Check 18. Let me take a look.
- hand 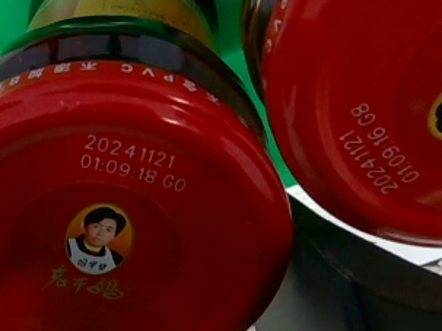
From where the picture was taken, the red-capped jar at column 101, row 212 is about 94 mm away.
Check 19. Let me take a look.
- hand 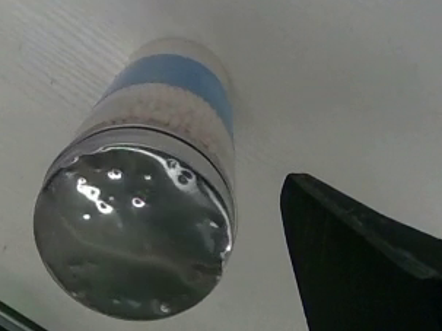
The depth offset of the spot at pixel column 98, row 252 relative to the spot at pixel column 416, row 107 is -140 mm.
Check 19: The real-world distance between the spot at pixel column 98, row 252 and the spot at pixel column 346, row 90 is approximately 177 mm.
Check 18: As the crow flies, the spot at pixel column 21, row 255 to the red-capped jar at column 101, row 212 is 17 mm.
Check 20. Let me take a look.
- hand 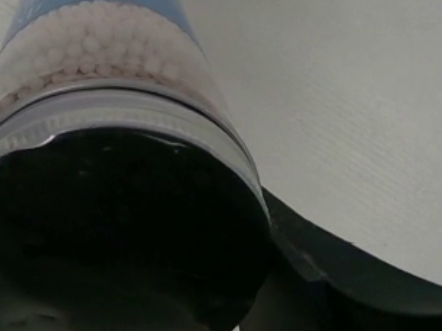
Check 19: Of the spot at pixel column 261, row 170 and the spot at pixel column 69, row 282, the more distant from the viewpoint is the spot at pixel column 261, row 170.
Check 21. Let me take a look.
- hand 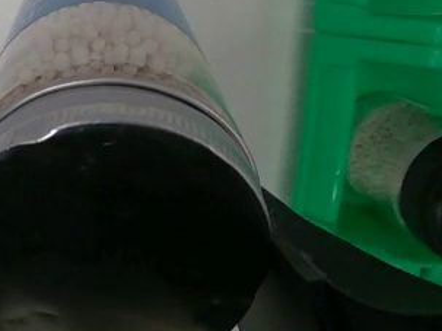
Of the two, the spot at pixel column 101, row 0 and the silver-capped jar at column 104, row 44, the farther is the spot at pixel column 101, row 0.
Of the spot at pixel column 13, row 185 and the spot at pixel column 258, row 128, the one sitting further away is the spot at pixel column 258, row 128.
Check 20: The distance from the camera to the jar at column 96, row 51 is 103 mm.
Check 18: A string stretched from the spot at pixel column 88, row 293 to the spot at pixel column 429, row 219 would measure 60 mm.
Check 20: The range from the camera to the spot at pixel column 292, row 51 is 240 mm.
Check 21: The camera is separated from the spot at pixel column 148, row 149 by 89 mm.
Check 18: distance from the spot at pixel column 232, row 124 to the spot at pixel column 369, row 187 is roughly 26 mm
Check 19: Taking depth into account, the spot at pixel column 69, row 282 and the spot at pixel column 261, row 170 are 164 mm apart.
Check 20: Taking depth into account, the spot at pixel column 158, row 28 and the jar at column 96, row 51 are 23 mm apart.
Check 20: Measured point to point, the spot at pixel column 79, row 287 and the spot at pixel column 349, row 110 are 189 mm apart.
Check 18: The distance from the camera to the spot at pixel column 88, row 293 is 103 mm.
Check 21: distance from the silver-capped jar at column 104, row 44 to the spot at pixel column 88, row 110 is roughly 29 mm
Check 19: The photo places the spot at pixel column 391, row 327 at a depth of 93 mm.
